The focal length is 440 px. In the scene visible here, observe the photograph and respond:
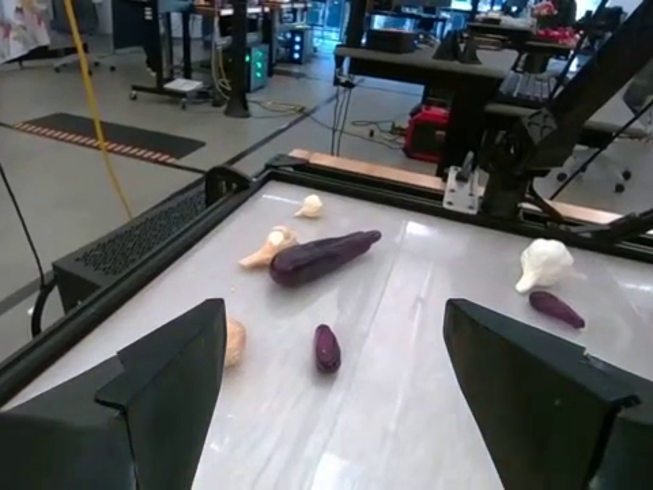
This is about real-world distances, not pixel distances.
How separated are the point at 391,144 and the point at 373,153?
30.2 centimetres

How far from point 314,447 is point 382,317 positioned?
173 mm

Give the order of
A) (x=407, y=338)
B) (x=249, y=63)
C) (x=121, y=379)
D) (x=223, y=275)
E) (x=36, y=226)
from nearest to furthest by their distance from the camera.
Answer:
(x=121, y=379), (x=407, y=338), (x=223, y=275), (x=36, y=226), (x=249, y=63)

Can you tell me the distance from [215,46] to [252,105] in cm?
66.7

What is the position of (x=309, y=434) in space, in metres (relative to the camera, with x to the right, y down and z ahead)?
(-0.013, 0.145, 0.334)

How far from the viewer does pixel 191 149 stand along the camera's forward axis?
3.25m

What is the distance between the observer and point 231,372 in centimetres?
37.7

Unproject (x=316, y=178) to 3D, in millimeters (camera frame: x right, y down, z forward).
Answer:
(-18, -110, 736)

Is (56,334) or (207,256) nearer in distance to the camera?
(56,334)

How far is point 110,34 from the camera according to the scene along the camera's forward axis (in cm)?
538.7

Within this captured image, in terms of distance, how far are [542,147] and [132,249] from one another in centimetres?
86.6

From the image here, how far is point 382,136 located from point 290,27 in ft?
8.92

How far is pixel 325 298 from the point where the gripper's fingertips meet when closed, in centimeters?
37.6

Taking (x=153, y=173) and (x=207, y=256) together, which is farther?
(x=153, y=173)

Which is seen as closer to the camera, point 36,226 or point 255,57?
point 36,226

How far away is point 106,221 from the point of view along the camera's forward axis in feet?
7.36

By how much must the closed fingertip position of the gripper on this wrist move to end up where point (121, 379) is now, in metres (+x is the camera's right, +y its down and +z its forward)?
(-0.033, 0.000, -0.047)

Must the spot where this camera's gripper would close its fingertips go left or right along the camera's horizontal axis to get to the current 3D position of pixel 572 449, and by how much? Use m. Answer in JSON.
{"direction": "right", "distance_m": 0.034}

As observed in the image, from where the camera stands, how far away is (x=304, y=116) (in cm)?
420.4

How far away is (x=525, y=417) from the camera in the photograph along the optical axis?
3.07 inches

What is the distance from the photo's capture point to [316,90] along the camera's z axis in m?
5.10

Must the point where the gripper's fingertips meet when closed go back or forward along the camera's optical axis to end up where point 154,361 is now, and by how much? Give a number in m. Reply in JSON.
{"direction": "back", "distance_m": 0.040}

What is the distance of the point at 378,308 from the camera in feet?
1.57

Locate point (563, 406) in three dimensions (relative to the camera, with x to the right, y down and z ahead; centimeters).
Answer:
(3.6, 2.5, 6.9)

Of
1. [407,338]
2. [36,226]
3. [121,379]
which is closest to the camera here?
[121,379]

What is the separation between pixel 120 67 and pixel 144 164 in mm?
3077

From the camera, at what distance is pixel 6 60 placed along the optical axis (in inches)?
191.73
